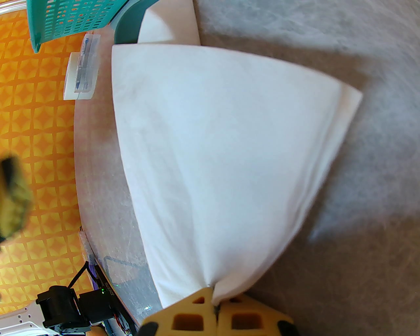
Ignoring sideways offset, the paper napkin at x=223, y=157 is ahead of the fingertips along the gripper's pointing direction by 0.9 cm.
